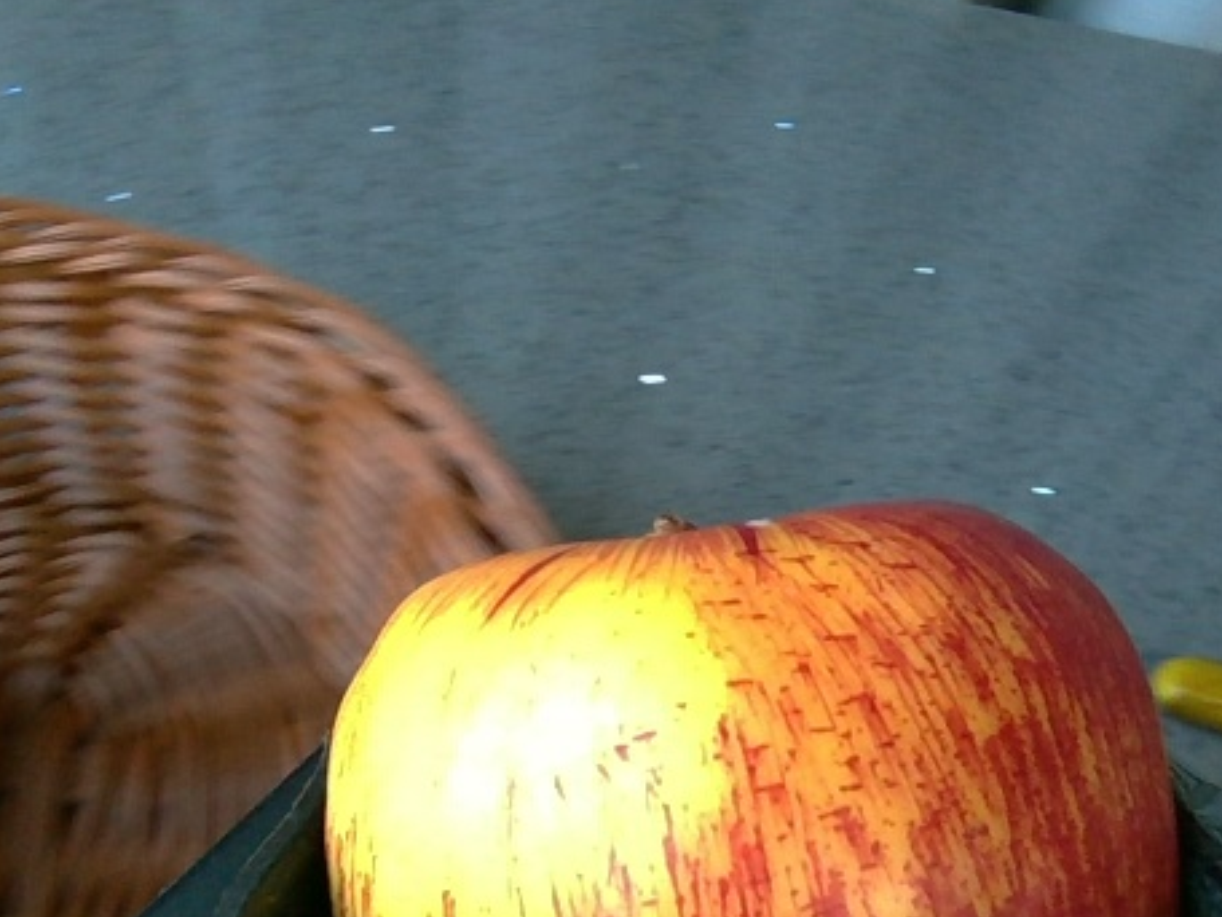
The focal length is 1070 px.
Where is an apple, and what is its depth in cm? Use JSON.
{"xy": [751, 840], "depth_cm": 6.4}
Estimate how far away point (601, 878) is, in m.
0.065
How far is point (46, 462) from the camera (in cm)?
23.0
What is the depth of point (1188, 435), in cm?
33.5
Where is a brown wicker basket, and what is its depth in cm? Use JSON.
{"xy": [113, 483], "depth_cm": 23.4}
